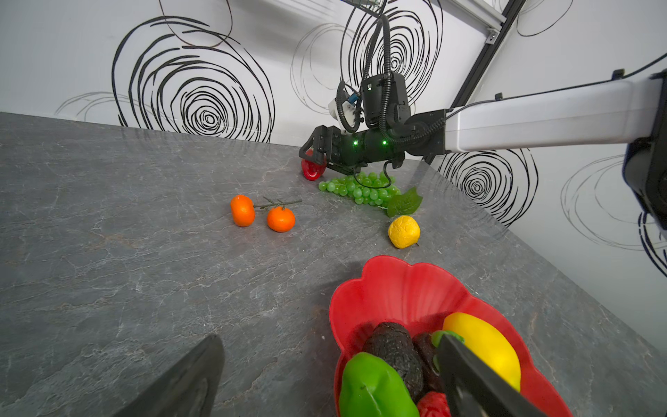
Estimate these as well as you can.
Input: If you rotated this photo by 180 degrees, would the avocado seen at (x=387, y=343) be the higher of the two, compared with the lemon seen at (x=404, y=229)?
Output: yes
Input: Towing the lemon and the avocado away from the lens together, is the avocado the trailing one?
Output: yes
